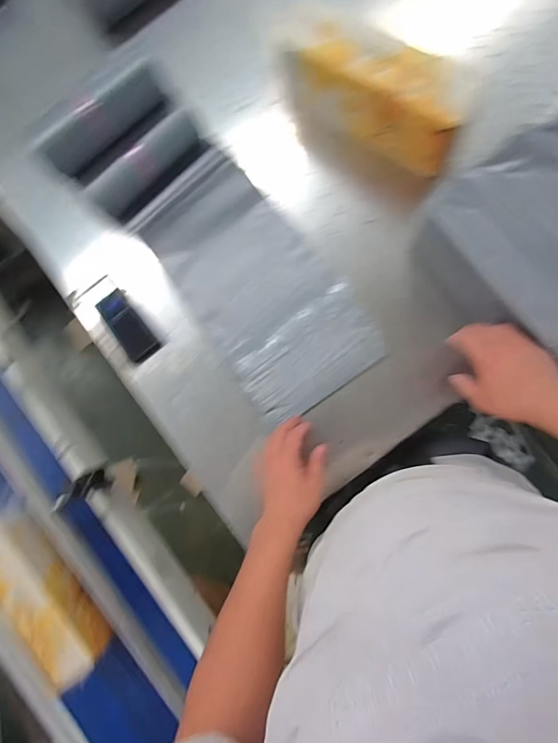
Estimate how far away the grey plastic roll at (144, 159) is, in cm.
70.5
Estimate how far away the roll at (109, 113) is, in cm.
64.5
